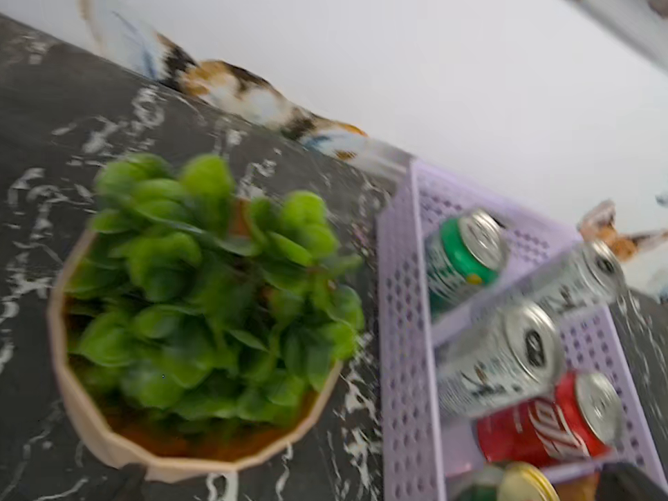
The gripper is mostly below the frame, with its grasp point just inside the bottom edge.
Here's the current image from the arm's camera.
**Question:** Tell me whether the jaws would still fall short of the dark green can at pixel (466, 250) once pushed 0.4 m along their axis. Return a boolean.
**Answer:** False

**Question:** Horizontal alignment with the lavender basket at pixel (429, 446) requires moving which way, left or right?
**Answer:** Right

**Question:** What is the Euclidean distance from the gripper fingertips to the red can at pixel (563, 426)?
**Answer:** 0.308 m

**Question:** how much do we shift the wrist sideways to center the fingers on the dark green can at pixel (466, 250)
**Answer:** 0.070 m to the right

**Question:** How far should the end effector advance along its axis to be level with the lavender basket at pixel (429, 446)?
**Answer:** 0.154 m

